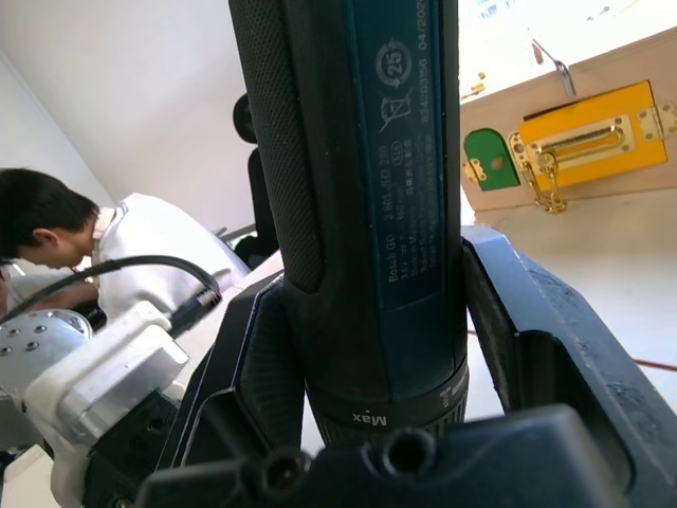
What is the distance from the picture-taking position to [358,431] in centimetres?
8.2

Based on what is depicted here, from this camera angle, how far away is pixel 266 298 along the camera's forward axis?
0.08 meters

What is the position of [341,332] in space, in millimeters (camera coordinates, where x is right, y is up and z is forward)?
(0, -14, 72)

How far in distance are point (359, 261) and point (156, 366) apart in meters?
0.10

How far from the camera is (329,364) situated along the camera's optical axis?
0.08m

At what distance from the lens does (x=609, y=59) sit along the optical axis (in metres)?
0.33

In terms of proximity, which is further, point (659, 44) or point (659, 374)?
point (659, 44)

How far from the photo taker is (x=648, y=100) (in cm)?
32.8

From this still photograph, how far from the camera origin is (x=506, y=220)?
1.460 ft

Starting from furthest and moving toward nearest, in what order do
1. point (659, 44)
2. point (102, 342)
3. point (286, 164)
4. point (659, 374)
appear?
point (659, 44) > point (659, 374) > point (102, 342) > point (286, 164)

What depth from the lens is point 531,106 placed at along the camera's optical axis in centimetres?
38.4

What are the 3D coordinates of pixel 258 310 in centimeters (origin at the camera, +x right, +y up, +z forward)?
(-1.4, -1.1, 7.4)

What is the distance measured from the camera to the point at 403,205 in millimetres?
63

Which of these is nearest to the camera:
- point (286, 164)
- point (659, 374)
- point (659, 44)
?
point (286, 164)

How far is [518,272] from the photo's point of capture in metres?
0.07

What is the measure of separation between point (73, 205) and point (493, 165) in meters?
0.97

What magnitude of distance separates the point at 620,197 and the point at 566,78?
0.12 m

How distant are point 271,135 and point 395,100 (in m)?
0.02

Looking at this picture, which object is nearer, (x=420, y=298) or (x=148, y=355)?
(x=420, y=298)

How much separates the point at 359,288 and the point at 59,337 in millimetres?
198

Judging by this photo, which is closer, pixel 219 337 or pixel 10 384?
pixel 219 337

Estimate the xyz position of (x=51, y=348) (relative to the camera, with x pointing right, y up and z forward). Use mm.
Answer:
(-136, -47, 194)

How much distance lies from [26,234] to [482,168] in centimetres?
99.4
